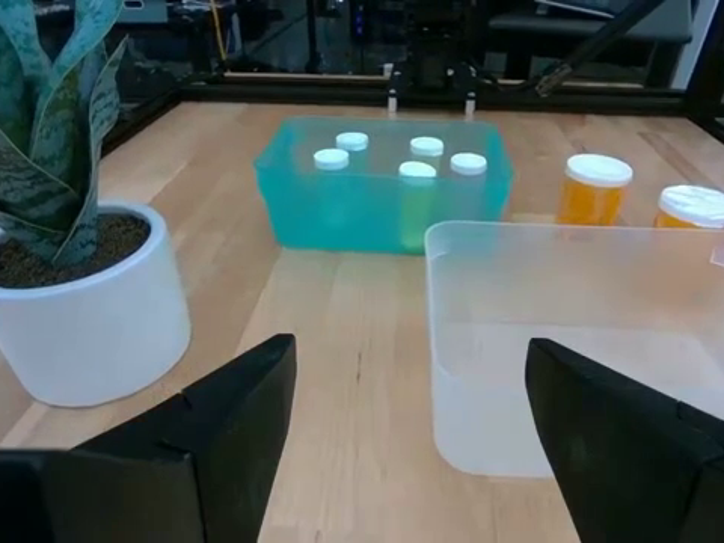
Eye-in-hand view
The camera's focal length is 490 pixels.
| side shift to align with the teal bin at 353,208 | Left 0.9 inches |
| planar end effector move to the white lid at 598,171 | Right 6.1 inches / up 0.3 inches |
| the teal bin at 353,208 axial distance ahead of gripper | 10.4 inches |
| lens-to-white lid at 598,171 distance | 14.0 inches |
